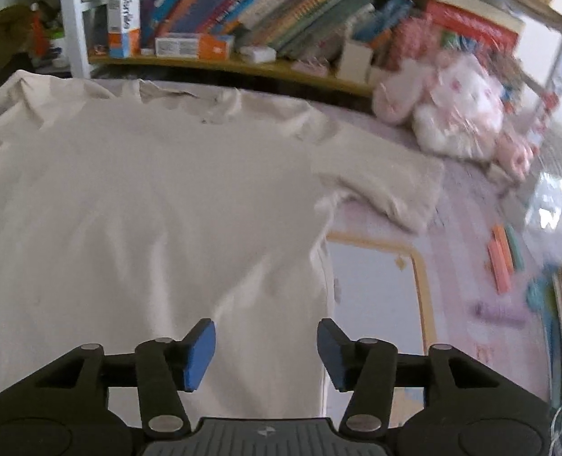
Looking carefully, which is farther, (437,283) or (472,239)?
(472,239)

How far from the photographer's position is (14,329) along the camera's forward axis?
0.215m

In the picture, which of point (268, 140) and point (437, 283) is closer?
point (437, 283)

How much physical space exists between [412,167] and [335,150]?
0.119 m

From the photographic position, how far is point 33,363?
0.661 feet

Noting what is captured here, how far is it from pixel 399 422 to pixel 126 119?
51.3cm

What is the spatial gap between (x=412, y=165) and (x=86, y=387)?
0.489 m

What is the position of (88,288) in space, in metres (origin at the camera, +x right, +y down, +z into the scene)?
(-0.170, 0.052, 0.259)

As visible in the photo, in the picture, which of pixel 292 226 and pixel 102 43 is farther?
pixel 102 43

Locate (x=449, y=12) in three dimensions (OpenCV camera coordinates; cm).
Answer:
(31.8, -40.6, 47.6)

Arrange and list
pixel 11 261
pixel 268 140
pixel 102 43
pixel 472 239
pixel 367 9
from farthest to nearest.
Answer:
pixel 102 43 > pixel 367 9 > pixel 268 140 > pixel 472 239 > pixel 11 261

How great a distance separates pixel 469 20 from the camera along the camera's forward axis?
47.5cm

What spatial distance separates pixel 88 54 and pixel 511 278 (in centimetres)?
85.0

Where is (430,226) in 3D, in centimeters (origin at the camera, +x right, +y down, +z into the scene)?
(18.1, -0.3, 38.2)

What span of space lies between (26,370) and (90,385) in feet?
0.729

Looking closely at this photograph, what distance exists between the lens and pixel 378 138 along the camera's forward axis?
1.652ft

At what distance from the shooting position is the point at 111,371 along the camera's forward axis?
3.00 inches

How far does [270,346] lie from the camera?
0.822 feet

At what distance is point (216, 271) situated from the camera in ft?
0.958

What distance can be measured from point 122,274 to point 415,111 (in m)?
0.481

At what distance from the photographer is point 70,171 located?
363 mm

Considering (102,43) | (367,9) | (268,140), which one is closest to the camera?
(268,140)

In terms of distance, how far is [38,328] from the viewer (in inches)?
8.76
